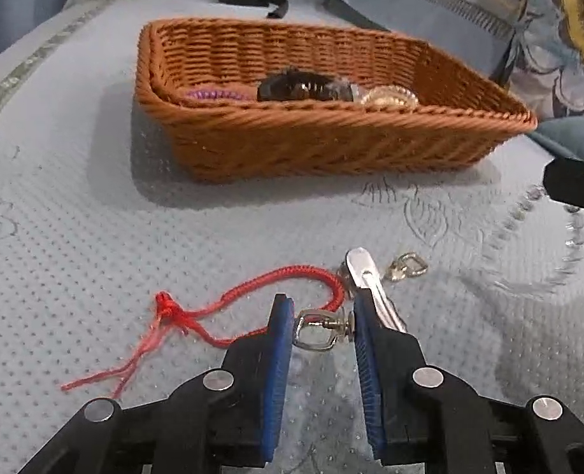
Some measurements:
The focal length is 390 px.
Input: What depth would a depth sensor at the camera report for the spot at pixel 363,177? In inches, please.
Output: roughly 10.4 inches
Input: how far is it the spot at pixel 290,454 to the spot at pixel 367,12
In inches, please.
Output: roughly 36.9 inches
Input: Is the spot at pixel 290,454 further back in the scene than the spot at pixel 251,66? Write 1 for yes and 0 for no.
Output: 0
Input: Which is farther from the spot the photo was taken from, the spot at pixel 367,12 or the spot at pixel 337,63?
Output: the spot at pixel 367,12
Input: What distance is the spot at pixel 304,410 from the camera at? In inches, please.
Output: roughly 5.4 inches
